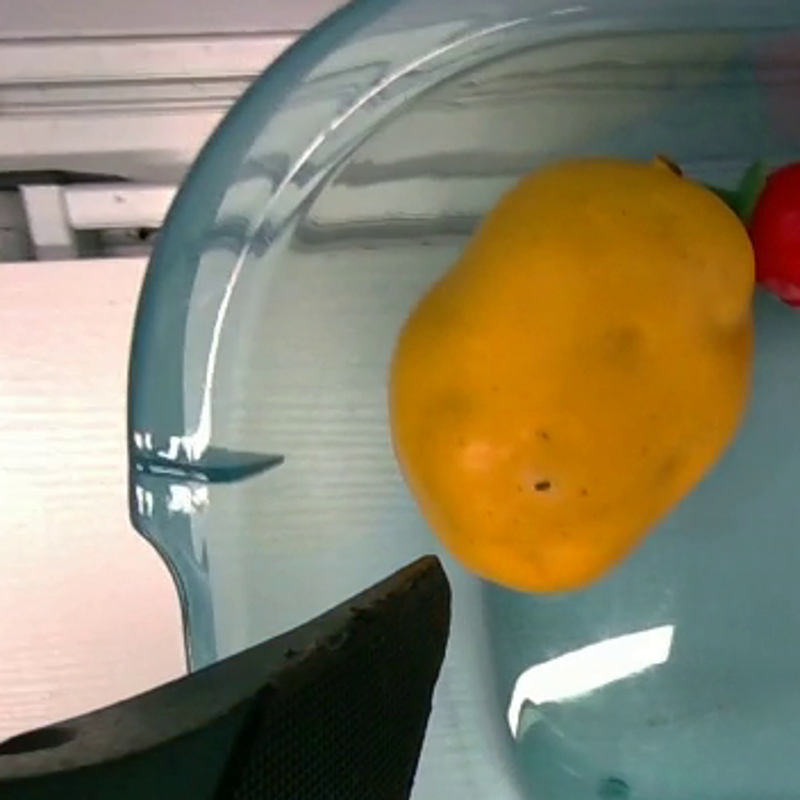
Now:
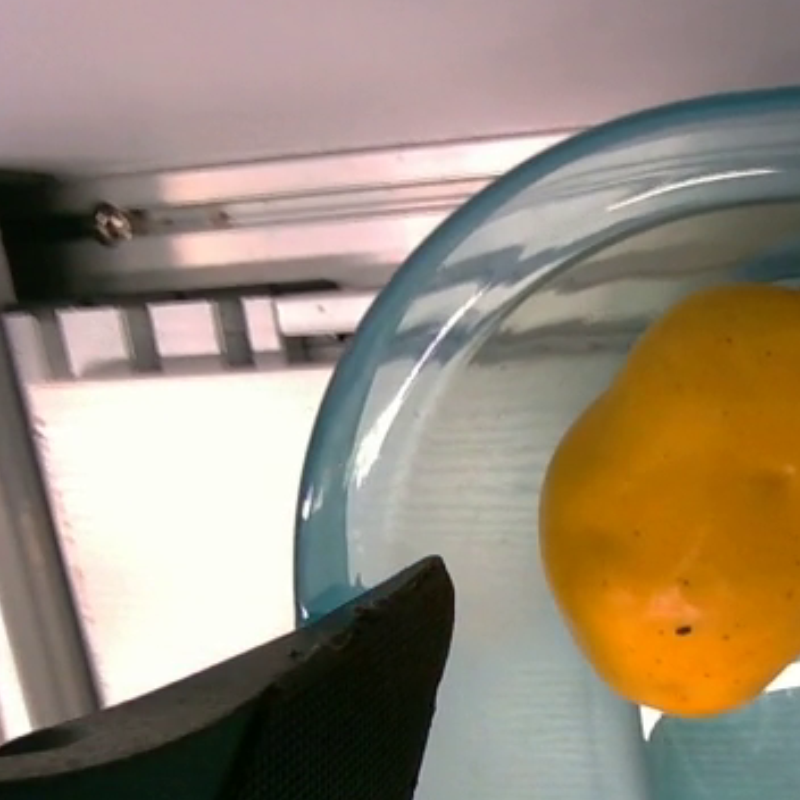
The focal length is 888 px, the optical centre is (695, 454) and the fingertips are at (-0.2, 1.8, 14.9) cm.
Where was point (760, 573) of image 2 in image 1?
[617, 428]
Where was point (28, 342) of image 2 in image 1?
out of view
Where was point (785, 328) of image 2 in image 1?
[639, 189]
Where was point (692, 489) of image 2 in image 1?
[551, 343]
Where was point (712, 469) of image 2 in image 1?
[572, 322]
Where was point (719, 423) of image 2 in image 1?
[578, 276]
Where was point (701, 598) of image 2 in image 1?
[560, 453]
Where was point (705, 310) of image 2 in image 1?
[558, 172]
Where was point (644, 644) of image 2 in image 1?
[501, 503]
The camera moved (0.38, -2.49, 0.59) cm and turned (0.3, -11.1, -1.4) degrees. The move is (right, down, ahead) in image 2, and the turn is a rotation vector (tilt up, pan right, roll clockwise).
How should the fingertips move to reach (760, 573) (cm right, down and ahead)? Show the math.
Same point in image 1: (617, 428)
Lens distortion: small
With the camera's turn undone = (617, 428) rotated by (-0.3, 11.1, 1.4) degrees = (790, 433)
Shift in y = 433 − 573 = -140 px
Pixels from centre = 433 − 454 = -21 px
Depth = (focal length × move down − pixels from centre × move ahead) ÷ shift = (888 × (-2.49) − (-21) × 0.59) ÷ (-140) = (-2211.12 − (-12.39)) ÷ (-140) = -2198.73 ÷ (-140) = 15.7 cm
Right of the camera = (x − centre x) × depth ÷ focal length = (760 − 695) × 15.7 ÷ 888 = 1.1 cm
Down from the camera = (y − centre y) × depth ÷ focal length = (573 − 454) × 15.7 ÷ 888 = 2.1 cm
Offset = (right, down, depth) − fingertips = (1.1, 2.1, 15.7) − (-0.2, 1.8, 14.9) = (1.3, 0.3, 0.8) cm
If I closed now, would that point be between the fingertips? yes
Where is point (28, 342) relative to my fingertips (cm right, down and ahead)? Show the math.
Same point in image 1: out of view, so can't triangulate
Depth ≈ 24.7 cm
Right of the camera = (x − centre x) × depth ÷ focal length = (28 − 695) × 24.7 ÷ 888 = -18.6 cm
Down from the camera = (y − centre y) × depth ÷ focal length = (342 − 454) × 24.7 ÷ 888 = -3.1 cm
Offset = (right, down, depth) − fingertips = (-18.6, -3.1, 24.7) − (-0.2, 1.8, 14.9) = (-18.4, -4.9, 9.8) cm
If I closed now, would that point be between the fingertips? no
